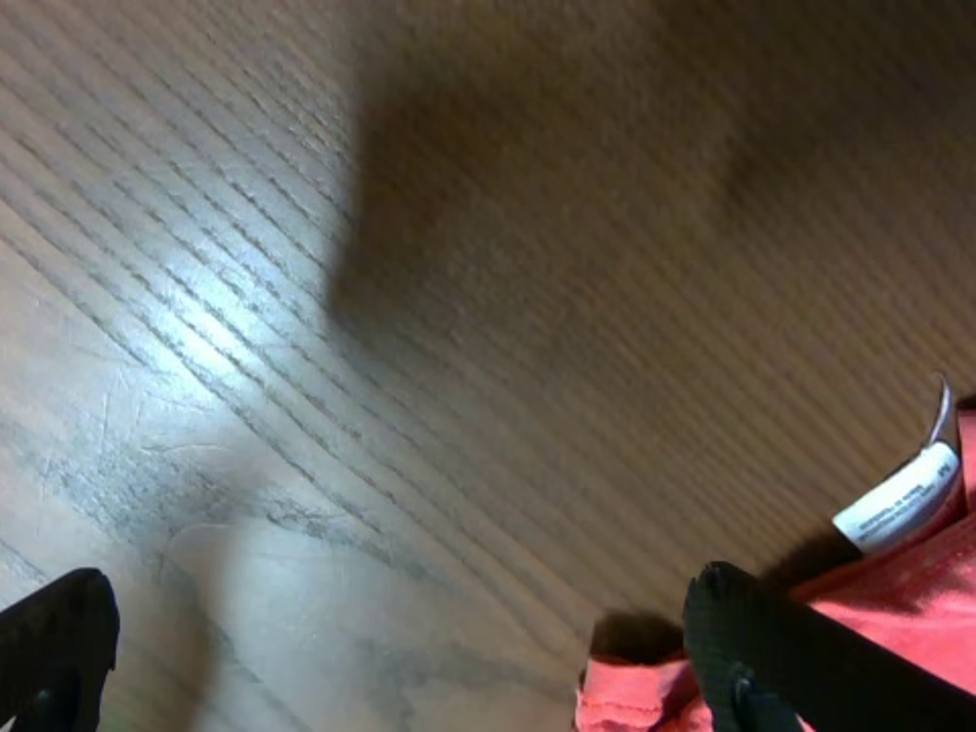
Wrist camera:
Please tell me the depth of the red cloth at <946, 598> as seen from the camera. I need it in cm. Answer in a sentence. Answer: Judging by eye, the red cloth is 15.0 centimetres from the camera.
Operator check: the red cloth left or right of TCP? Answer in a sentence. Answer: In the photo, the red cloth is found to the right of the gripper.
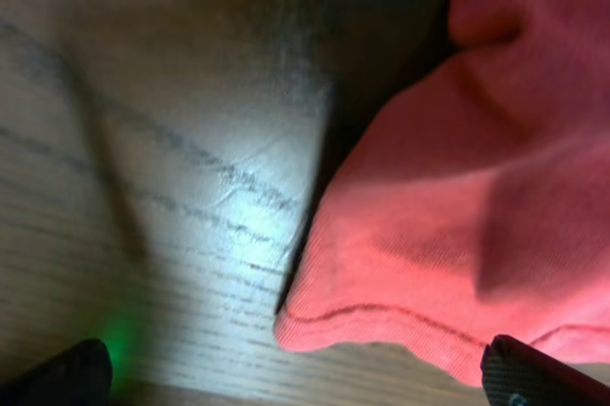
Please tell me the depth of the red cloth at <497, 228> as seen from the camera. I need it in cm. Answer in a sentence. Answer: Judging by eye, the red cloth is 10.4 centimetres from the camera.
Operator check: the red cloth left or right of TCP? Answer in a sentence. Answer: In the photo, the red cloth is found to the right of the gripper.
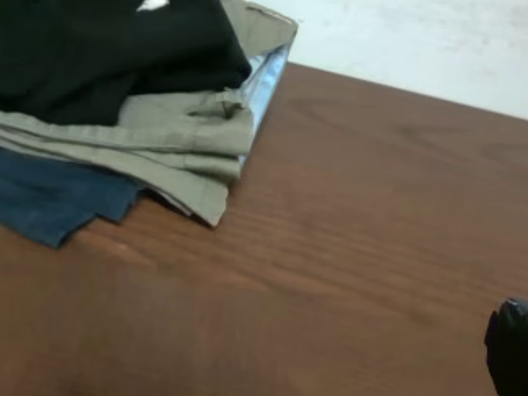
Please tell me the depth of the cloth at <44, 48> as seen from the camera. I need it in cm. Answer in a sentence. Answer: Judging by eye, the cloth at <44, 48> is 32.9 centimetres from the camera.
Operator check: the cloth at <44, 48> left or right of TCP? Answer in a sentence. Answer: In the photo, the cloth at <44, 48> is found to the left of the gripper.
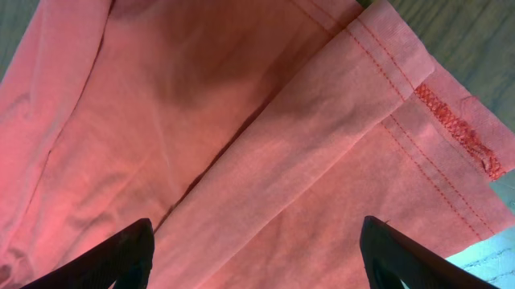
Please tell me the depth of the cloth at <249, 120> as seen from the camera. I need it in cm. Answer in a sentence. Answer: Judging by eye, the cloth is 16.0 centimetres from the camera.
